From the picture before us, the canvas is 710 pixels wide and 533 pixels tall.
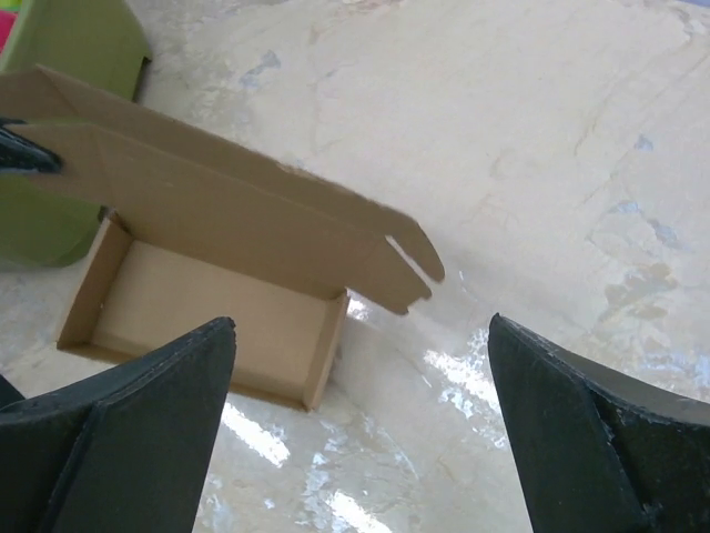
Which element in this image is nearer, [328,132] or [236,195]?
[236,195]

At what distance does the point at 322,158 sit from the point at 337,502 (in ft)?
1.07

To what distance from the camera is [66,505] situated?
0.219 ft

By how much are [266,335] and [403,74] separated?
0.32 metres

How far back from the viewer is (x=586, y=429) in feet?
0.27

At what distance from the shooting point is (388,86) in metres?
0.48

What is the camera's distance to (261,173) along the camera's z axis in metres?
0.23

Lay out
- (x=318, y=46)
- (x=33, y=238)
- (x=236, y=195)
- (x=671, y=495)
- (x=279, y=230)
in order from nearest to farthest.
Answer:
(x=671, y=495), (x=236, y=195), (x=279, y=230), (x=33, y=238), (x=318, y=46)

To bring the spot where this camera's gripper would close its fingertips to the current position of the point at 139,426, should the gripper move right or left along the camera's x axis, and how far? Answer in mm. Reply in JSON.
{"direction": "left", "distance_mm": 43}

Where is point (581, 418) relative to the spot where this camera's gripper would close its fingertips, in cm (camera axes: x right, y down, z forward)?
(4.4, 1.1, -6.4)

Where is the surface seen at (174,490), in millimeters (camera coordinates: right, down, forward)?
(-45, 51, 102)

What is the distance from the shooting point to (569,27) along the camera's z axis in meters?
0.46

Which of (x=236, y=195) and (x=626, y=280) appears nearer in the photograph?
(x=236, y=195)

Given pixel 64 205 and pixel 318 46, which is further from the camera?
pixel 318 46

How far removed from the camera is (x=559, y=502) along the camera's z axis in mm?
95

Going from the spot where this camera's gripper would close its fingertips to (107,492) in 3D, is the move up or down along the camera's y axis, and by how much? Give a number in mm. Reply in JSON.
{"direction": "down", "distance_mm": 21}

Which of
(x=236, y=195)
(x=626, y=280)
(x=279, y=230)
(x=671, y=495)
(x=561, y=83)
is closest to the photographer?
(x=671, y=495)

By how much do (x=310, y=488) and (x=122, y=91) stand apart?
18.58 inches

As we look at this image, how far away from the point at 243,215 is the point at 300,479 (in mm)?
227

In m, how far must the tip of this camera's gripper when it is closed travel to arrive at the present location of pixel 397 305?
0.19

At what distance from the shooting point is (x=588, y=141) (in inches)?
16.32

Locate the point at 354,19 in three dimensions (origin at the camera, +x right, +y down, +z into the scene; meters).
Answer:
(-0.011, -0.306, 0.522)

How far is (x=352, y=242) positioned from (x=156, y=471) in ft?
0.62

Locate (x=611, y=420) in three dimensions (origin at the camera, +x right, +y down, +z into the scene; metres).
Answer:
(0.043, 0.026, 0.075)

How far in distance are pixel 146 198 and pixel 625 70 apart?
458 millimetres

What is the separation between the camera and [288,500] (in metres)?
0.36

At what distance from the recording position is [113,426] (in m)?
0.08
